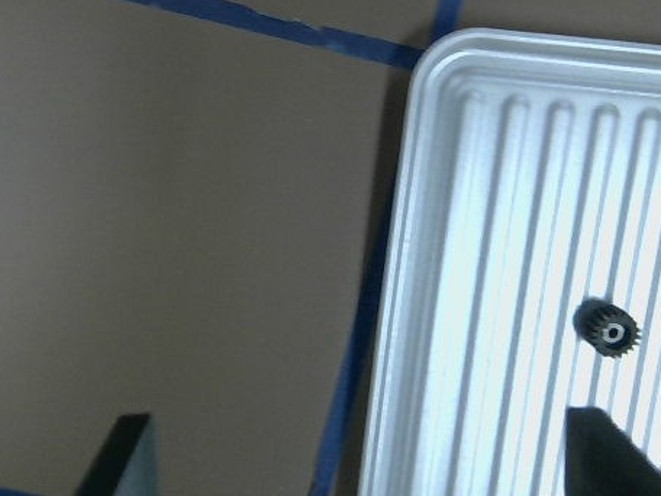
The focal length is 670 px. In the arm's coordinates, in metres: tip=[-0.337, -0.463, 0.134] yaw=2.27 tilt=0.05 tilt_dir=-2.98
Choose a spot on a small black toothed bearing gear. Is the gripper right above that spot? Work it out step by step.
Small black toothed bearing gear: pixel (600, 321)
Where the gripper would land: (324, 289)
Gap right in the picture ≈ 0.121 m
Gap up in the picture ≈ -0.016 m
Picture right, in the arm's axes = (cos(yaw), sin(yaw)) = (cos(2.27), sin(2.27)) = (-0.644, 0.765)
Picture up, in the arm's axes = (-sin(yaw), cos(yaw)) = (-0.765, -0.644)
Move = gap right · picture right + gap up · picture up = 0.121 · (-0.644, 0.765) + (-0.016) · (-0.765, -0.644) = (-0.066, 0.103) m
New position = tip + move = (-0.337, -0.463) + (-0.066, 0.103) = (-0.403, -0.360) m
Distance to move = √((-0.066)² + 0.103²) = 0.122 m
Lined up (within 0.02 m)? 0.122 ≥ 0.02, so no
